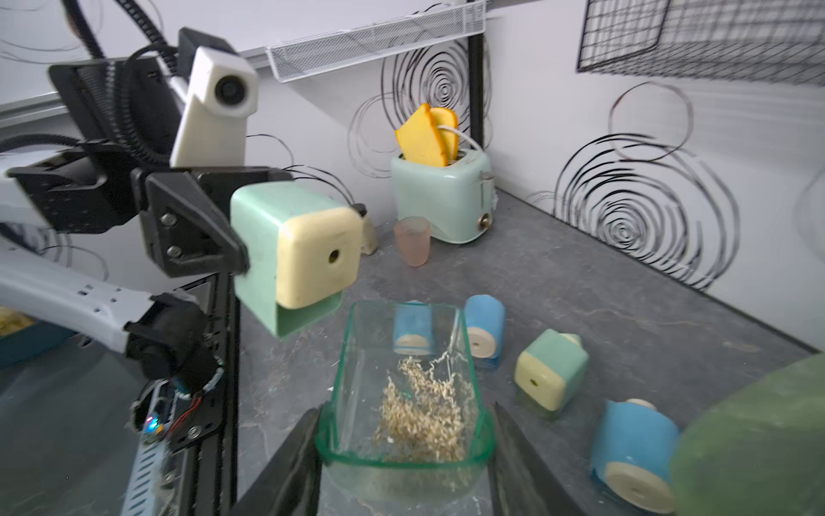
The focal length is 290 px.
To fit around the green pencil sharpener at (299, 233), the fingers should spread 6 cm.
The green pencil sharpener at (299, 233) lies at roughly 14 cm from the camera.
